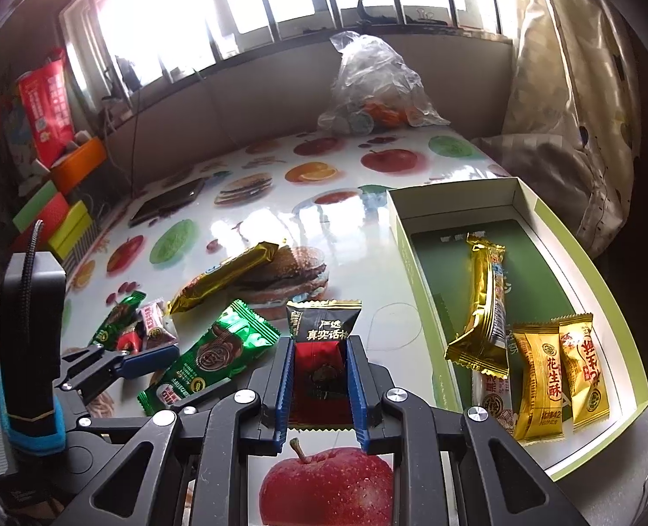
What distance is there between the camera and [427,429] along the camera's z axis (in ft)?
0.195

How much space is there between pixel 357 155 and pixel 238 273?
27.1 cm

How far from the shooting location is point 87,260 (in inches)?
15.14

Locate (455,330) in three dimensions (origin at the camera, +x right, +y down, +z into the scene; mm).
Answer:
(90, 45, 162)

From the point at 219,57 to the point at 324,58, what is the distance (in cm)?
24.0

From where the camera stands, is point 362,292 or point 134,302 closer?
point 362,292

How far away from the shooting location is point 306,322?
12.4 cm

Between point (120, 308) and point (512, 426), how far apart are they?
14.02 inches

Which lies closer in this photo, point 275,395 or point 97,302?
point 275,395

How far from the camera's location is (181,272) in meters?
0.276

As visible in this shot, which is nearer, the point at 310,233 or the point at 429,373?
the point at 429,373

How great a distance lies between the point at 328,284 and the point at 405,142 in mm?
310

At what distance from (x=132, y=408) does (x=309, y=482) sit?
167mm

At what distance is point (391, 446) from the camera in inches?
2.48

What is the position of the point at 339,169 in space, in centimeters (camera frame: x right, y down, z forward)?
(2.3, -13.3, 36.4)

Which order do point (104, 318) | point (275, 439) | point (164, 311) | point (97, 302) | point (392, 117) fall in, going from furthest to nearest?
point (392, 117)
point (97, 302)
point (104, 318)
point (164, 311)
point (275, 439)

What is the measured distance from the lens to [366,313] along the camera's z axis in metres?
0.191

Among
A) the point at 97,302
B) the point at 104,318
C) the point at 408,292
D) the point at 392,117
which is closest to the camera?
the point at 408,292

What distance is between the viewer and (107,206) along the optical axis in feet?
1.815

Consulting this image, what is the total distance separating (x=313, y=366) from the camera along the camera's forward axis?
113 mm

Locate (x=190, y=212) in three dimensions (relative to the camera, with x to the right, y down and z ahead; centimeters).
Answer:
(-20.7, -8.1, 37.7)

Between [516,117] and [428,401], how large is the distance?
2.237 feet

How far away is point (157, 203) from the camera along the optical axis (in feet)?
1.427
